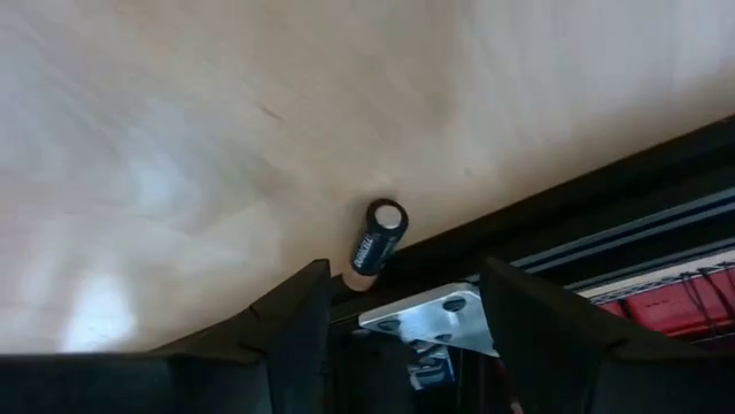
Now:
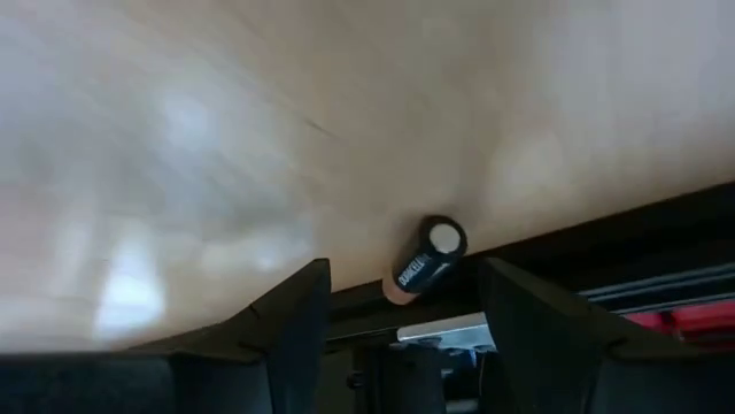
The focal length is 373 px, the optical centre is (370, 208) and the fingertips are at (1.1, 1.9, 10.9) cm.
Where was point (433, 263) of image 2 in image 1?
[381, 240]
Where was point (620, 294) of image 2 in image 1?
[553, 263]
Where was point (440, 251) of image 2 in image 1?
[385, 227]
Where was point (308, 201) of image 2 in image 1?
[269, 187]
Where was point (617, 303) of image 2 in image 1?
[560, 275]
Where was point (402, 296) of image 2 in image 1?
[361, 280]
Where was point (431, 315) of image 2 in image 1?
[389, 301]
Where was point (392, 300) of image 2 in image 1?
[352, 288]
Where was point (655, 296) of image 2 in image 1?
[593, 267]
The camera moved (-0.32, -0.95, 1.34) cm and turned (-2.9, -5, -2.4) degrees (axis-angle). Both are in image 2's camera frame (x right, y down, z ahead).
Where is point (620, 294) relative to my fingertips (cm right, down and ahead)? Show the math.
In image 1: (553, 263)
Lens distortion: small
With the camera's turn undone = (553, 263) rotated by (2.9, 5, 2.4) degrees = (592, 255)
Shift in y = 255 - 294 = -39 px
Pixels from centre = 255 - 208 = 47 px
Depth = (focal length × move down - pixels from centre × move ahead) / shift = (373 × (-0.95) - 47 × 1.34) / (-39) = (-354.35 - 62.98) / (-39) = -417.33 / (-39) = 10.7 cm
Right of the camera = (x - centre x) × depth / focal length = (620 - 370) × 10.7 / 373 = 7.2 cm
Down from the camera = (y - centre y) × depth / focal length = (294 - 208) × 10.7 / 373 = 2.5 cm
From the fingertips = (right, down, depth) - fingertips = (7.2, 2.5, 10.7) - (1.1, 1.9, 10.9) = (6.1, 0.6, -0.2) cm
Between the fingers? no
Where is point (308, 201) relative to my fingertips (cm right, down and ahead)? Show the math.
In image 1: (269, 187)
Lens distortion: small
With the camera's turn undone = (269, 187) rotated by (2.9, 5, 2.4) degrees = (304, 165)
Shift in y = 165 - 201 = -36 px
Pixels from centre = 165 - 208 = -43 px
Depth = (focal length × move down - pixels from centre × move ahead) / shift = (373 × (-0.95) - (-43) × 1.34) / (-36) = (-354.35 - (-57.62)) / (-36) = -296.73 / (-36) = 8.2 cm
Right of the camera = (x - centre x) × depth / focal length = (308 - 370) × 8.2 / 373 = -1.4 cm
Down from the camera = (y - centre y) × depth / focal length = (201 - 208) × 8.2 / 373 = -0.2 cm
From the fingertips = (right, down, depth) - fingertips = (-1.4, -0.2, 8.2) - (1.1, 1.9, 10.9) = (-2.5, -2.1, -2.7) cm
Between the fingers? no
